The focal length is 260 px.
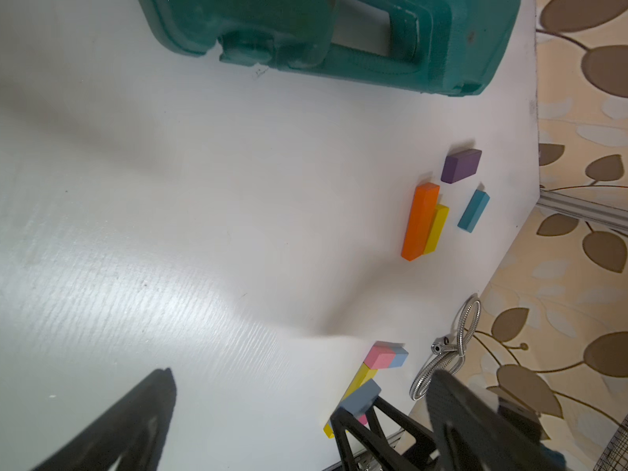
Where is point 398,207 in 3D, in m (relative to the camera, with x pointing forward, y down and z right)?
(0.299, -0.029, 0.094)

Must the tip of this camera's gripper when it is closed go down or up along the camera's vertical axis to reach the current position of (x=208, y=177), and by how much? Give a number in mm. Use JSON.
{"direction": "up", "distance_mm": 83}

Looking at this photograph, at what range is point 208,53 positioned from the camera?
13.1cm

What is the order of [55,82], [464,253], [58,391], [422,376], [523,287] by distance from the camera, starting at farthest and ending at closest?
[523,287]
[422,376]
[464,253]
[58,391]
[55,82]

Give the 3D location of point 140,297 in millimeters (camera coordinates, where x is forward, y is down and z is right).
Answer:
(156, 36, -107)

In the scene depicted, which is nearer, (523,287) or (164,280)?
(164,280)

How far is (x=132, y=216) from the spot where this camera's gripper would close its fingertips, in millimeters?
119

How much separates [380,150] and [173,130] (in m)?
0.174

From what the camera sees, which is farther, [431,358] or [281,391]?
[431,358]

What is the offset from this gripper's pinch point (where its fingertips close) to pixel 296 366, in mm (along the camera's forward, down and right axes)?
(200, 88, -15)

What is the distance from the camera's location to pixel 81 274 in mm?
132

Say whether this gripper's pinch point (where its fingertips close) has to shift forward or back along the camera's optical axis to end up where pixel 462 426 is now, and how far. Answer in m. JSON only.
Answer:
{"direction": "back", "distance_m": 0.018}

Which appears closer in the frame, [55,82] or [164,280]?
[55,82]

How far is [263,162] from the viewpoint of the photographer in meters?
0.173

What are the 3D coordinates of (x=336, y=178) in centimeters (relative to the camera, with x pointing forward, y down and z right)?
(22.1, -4.5, 1.8)

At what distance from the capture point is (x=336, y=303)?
0.970 feet

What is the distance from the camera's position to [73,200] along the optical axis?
4.69 inches

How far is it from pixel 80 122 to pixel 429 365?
722 millimetres

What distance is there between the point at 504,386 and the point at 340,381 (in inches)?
22.88

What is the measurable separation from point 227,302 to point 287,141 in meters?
0.121

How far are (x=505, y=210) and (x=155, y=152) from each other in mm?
637

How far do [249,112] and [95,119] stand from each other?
76 mm

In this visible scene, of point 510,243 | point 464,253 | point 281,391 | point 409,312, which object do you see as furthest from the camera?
point 510,243

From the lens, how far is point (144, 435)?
7.8 centimetres

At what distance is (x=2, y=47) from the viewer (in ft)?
0.296

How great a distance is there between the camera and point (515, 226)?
2.162 feet

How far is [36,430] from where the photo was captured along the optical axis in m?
0.147
